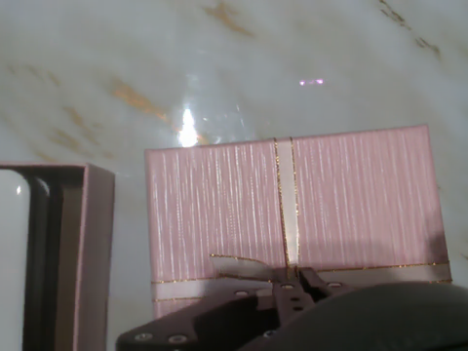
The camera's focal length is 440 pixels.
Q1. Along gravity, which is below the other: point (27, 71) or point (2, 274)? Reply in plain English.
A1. It's point (27, 71).

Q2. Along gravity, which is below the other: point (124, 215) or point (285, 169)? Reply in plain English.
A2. Point (124, 215) is lower.

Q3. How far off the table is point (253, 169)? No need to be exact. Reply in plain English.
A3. Its height is 168 millimeters.

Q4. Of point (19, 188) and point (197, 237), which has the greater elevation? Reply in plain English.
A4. It's point (197, 237).

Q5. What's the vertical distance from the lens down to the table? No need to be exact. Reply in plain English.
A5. The camera is at 341 millimeters.

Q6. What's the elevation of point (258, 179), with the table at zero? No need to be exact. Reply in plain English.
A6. It's 168 millimeters up.

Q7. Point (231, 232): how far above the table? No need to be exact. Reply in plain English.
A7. It's 168 millimeters up.

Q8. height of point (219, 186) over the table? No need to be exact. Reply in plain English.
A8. Its height is 167 millimeters.

